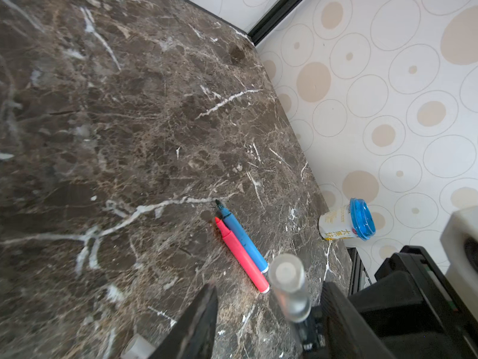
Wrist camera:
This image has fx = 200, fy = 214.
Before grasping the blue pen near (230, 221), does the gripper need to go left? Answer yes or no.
yes
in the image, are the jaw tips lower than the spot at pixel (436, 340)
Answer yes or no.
no
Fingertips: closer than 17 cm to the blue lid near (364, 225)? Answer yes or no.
no
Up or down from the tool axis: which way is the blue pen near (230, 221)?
down
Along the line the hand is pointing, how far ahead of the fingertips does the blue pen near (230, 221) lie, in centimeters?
around 15.7 cm
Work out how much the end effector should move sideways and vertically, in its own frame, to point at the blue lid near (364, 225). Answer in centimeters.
right by 21.1 cm; down by 19.7 cm
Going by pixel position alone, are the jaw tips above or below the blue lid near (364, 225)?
below
